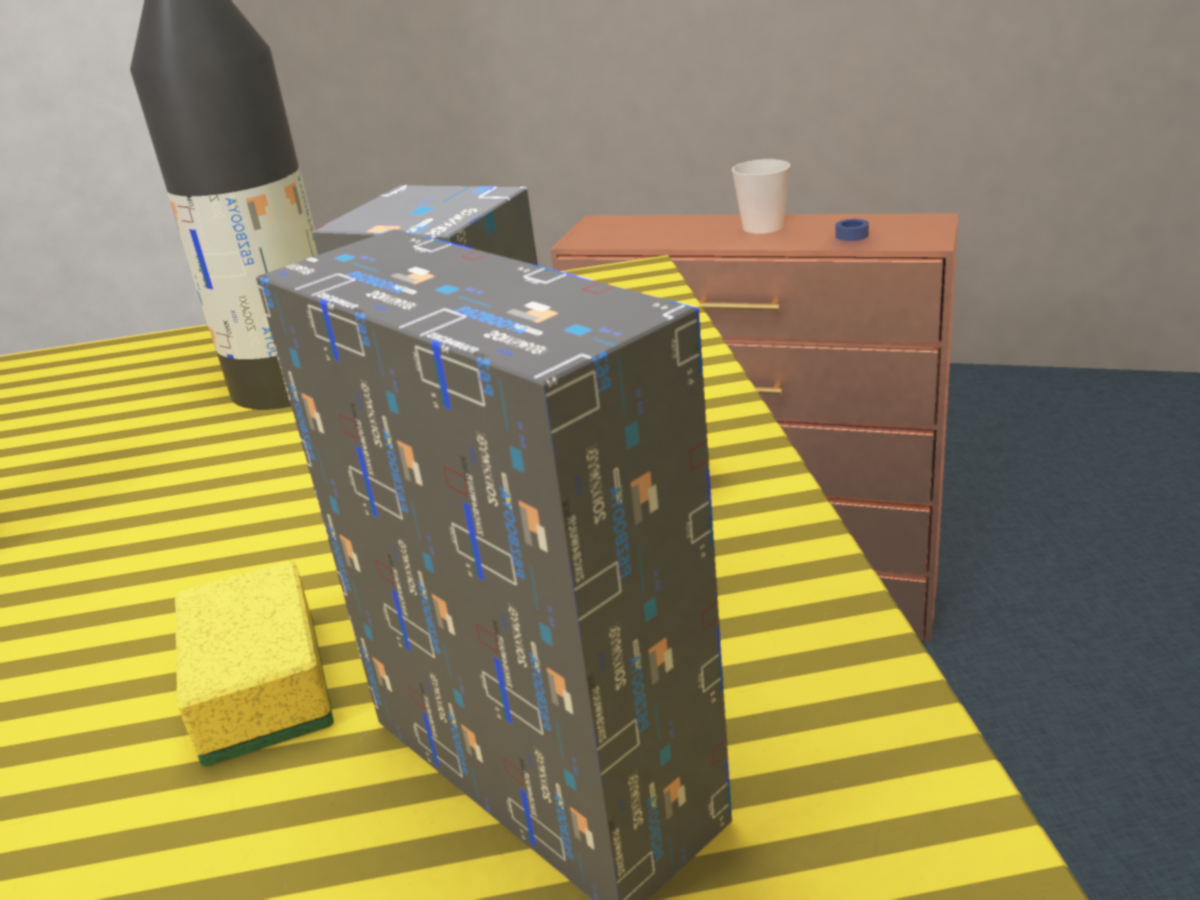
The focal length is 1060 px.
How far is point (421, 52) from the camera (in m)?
2.88
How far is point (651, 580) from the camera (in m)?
0.32
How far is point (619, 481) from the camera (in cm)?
29.2
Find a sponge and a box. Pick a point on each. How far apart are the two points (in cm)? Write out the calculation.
Sponge: at (248, 664), depth ≈ 44.8 cm
Box: at (522, 538), depth ≈ 30.1 cm
Difference across the image ≈ 14.2 cm
Depth difference = 44.8 - 30.1 = 14.7 cm
Straight-line distance = √(difference across the image² + depth difference²) = √(14.2² + 14.7²) = 20.4 cm
